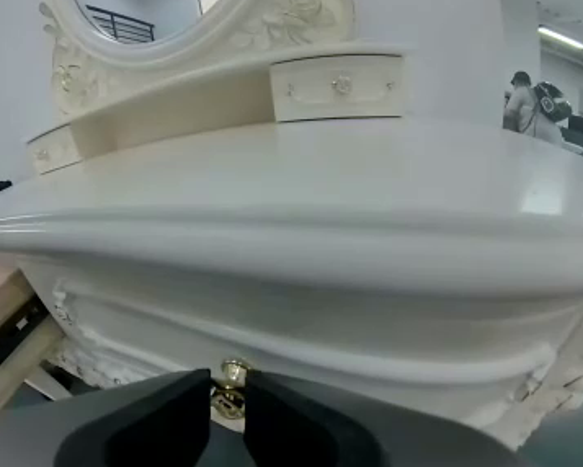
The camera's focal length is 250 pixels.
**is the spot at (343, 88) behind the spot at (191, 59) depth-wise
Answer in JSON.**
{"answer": false}

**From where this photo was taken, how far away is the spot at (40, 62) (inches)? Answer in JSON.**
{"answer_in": 14}

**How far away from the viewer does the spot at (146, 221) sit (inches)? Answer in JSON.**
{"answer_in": 3}

